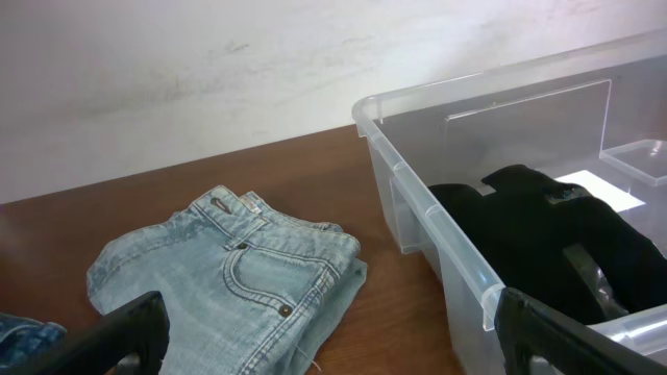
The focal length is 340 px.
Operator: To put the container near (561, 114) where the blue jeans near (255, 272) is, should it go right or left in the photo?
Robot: left
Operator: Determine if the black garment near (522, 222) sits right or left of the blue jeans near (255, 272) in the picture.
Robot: right
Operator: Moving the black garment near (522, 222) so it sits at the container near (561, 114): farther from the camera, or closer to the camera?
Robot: farther
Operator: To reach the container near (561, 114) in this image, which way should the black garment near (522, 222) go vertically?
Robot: up
